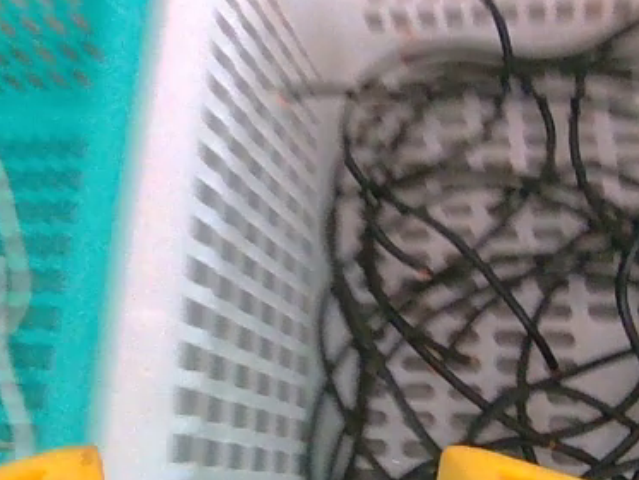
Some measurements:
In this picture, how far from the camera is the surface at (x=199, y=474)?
Depth: 149mm.
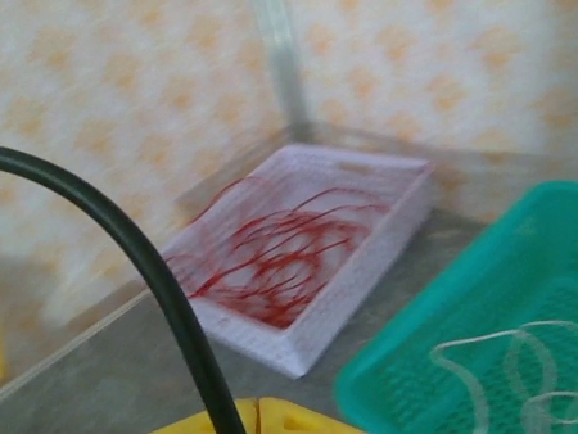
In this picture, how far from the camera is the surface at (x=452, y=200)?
Depth: 726mm.
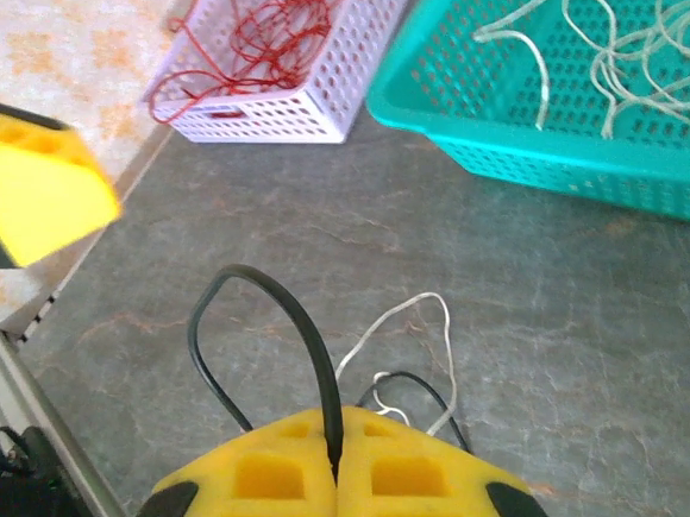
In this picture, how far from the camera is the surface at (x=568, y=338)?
Depth: 283mm.
